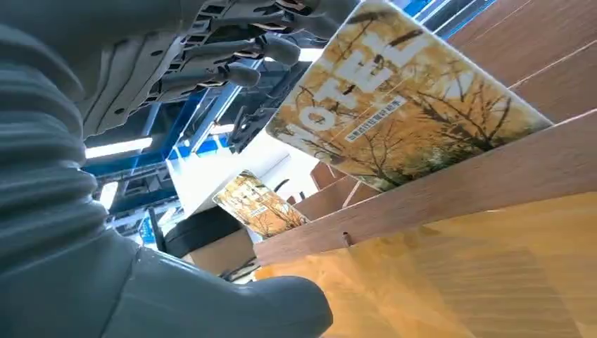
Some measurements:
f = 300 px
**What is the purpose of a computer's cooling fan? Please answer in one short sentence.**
It moves air through the computer to carry heat away from its components.

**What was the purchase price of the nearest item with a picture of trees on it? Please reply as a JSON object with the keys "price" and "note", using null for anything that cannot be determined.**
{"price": null, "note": "The price cannot be determined from the photo."}

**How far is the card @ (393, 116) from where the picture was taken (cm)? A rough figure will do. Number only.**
8

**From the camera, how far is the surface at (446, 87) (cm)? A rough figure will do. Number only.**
6

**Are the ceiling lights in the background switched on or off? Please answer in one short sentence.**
The ceiling lights are switched on.

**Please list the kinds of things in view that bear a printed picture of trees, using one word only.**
Notebooks

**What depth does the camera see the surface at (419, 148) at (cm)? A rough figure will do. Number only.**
8

